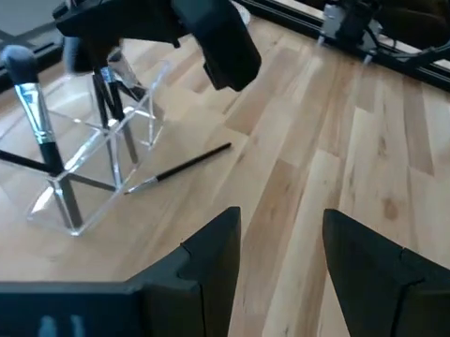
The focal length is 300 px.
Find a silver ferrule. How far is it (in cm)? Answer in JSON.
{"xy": [29, 93], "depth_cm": 20.2}
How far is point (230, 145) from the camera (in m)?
0.377
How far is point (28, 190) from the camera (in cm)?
27.6
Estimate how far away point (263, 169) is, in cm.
36.5
